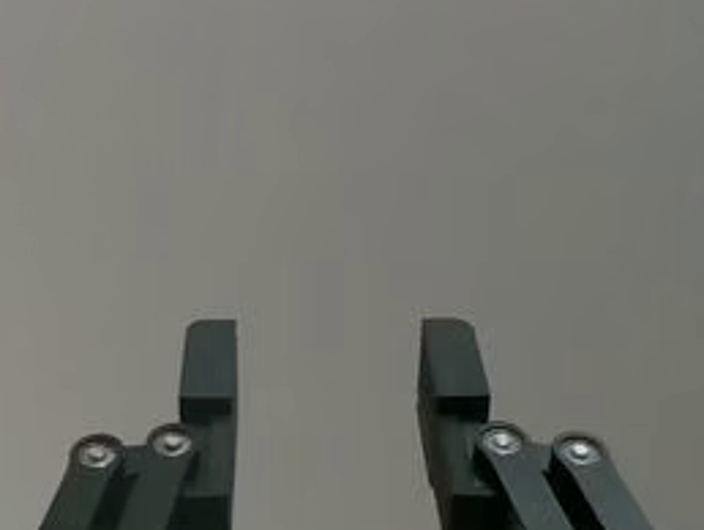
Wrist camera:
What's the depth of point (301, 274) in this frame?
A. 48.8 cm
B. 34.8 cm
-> B.
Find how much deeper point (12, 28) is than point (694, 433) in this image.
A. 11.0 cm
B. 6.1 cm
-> B.
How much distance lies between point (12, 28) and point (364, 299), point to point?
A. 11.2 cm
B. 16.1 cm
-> B.
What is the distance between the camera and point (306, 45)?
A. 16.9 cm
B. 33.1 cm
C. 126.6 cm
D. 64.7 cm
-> B.
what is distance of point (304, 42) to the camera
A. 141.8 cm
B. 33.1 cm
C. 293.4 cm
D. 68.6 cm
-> B.
